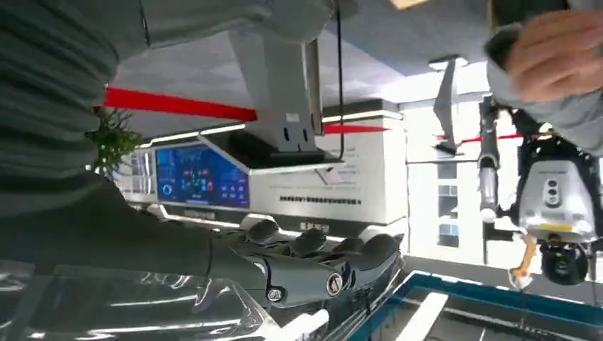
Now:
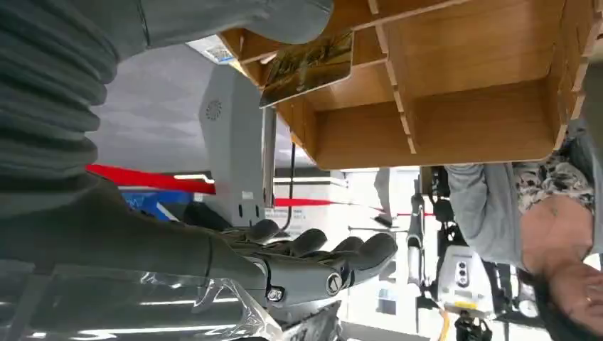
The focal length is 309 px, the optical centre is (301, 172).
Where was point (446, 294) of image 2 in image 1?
[530, 217]
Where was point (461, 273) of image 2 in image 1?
[551, 192]
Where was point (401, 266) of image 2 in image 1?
[469, 194]
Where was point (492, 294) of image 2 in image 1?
[593, 213]
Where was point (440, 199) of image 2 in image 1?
[520, 109]
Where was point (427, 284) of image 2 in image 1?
[504, 208]
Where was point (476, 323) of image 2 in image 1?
[568, 248]
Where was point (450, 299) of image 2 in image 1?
[535, 222]
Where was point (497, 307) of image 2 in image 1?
[599, 228]
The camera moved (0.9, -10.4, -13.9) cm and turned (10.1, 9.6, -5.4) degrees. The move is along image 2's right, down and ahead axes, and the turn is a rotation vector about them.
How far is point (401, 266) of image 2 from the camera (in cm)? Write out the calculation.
Same point in image 1: (469, 194)
Lens distortion: small
Without the rotation = (469, 194) rotated by (-10.1, -9.6, 5.4) degrees = (406, 259)
Parallax in y = 259 − 266 = -7 px, too small to triangulate
Depth by eye ≈ 559.6 cm
